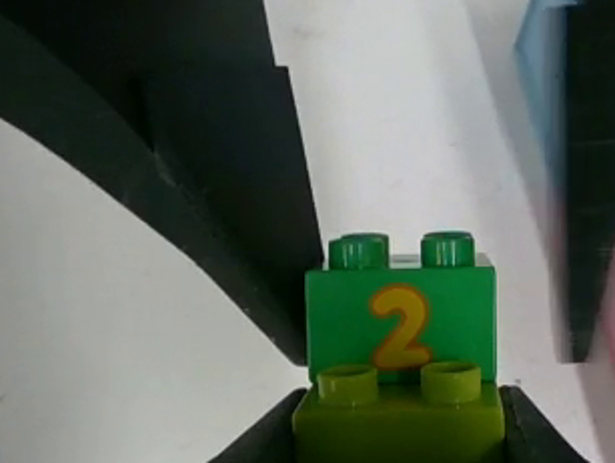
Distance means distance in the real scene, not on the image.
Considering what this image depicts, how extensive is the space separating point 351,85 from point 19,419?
201 millimetres

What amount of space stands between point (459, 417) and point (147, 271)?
0.25 m

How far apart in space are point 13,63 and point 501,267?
0.901ft

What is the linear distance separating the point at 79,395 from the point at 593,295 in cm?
26.4

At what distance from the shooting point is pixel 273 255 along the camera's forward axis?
5.47 inches

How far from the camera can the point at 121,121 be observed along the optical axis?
104 mm

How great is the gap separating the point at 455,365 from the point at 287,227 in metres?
0.04

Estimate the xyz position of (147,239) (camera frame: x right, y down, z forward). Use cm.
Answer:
(-6.7, 0.4, 35.6)

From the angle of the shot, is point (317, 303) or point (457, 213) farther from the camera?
point (457, 213)

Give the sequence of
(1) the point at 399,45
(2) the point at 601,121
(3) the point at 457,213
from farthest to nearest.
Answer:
(1) the point at 399,45 → (3) the point at 457,213 → (2) the point at 601,121

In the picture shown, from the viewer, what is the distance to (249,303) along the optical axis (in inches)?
5.47

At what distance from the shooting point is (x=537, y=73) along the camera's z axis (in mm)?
346

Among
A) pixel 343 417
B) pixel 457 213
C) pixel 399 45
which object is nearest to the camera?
pixel 343 417

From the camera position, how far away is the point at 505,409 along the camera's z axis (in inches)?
4.85

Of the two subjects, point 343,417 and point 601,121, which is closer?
point 601,121

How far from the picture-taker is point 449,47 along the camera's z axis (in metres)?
0.37

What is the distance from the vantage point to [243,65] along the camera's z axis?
5.36 inches

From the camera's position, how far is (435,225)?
0.35 meters

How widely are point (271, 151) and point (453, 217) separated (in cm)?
21.8

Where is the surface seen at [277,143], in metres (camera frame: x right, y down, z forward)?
(-0.005, -0.015, 0.145)

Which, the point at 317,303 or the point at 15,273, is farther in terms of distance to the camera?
the point at 15,273

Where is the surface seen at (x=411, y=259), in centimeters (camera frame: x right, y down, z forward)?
(1.9, 0.5, 14.6)

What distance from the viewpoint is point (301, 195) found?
153 mm
